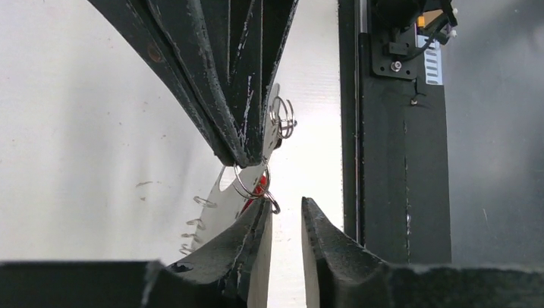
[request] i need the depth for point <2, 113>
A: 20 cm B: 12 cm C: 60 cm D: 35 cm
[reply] D
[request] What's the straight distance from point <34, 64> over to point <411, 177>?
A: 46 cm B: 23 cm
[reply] A
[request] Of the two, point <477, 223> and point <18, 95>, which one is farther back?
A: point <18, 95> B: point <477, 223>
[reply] B
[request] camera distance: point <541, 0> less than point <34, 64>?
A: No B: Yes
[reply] A
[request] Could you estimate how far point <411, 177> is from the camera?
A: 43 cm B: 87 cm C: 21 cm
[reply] A
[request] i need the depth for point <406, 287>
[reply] 3 cm
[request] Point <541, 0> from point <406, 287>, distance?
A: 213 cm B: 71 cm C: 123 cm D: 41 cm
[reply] B
